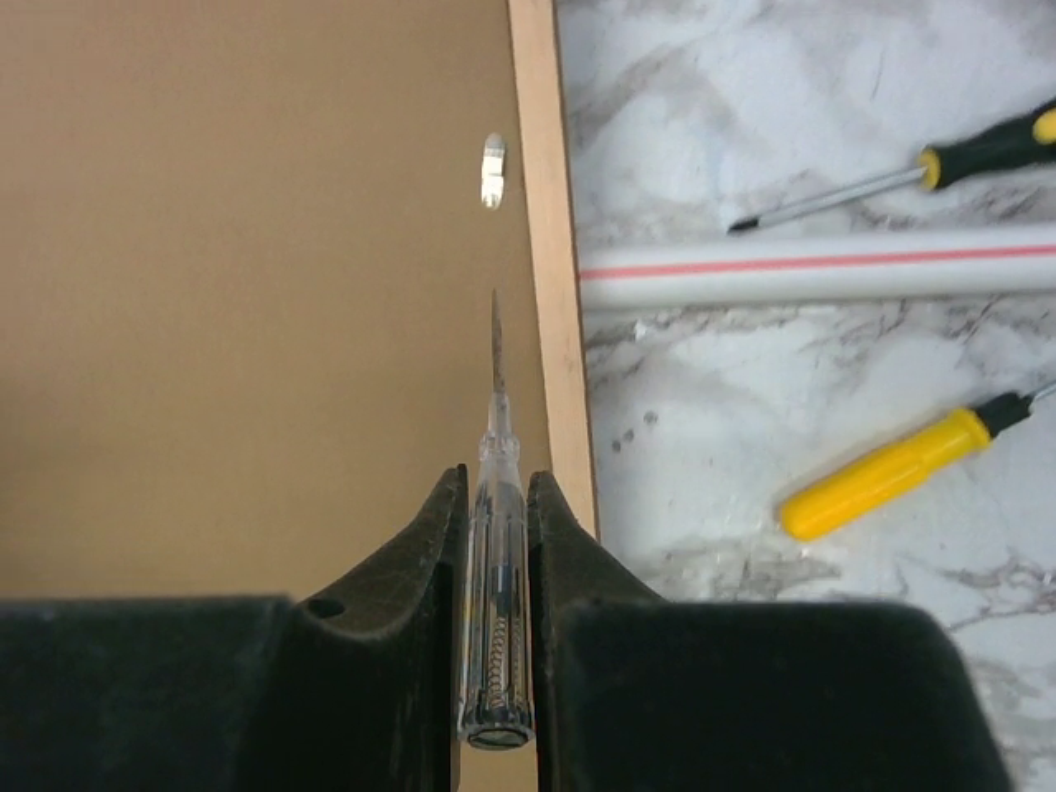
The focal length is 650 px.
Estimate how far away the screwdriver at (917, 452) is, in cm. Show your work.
True size ≈ 1.7 cm
Edges: (909, 435), (929, 475)
Apparent size = √((929 − 909)² + (475 − 435)²) = 45 px
Distance from the camera = focal length × true size / apparent size = 650 × 1.7 / 45 = 24.6 cm
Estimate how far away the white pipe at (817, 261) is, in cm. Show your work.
True size ≈ 2.3 cm
Edges: (816, 238), (819, 299)
Apparent size = √((819 − 816)² + (299 − 238)²) = 61 px
Distance from the camera = focal length × true size / apparent size = 650 × 2.3 / 61 = 24.5 cm
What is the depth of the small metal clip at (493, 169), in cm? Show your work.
True size ≈ 2.7 cm
Edges: (491, 208), (495, 134)
Apparent size = √((495 − 491)² + (208 − 134)²) = 74 px
Distance from the camera = focal length × true size / apparent size = 650 × 2.7 / 74 = 23.7 cm
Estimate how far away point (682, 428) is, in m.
0.274
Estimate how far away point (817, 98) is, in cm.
25.6
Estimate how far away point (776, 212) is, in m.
0.261
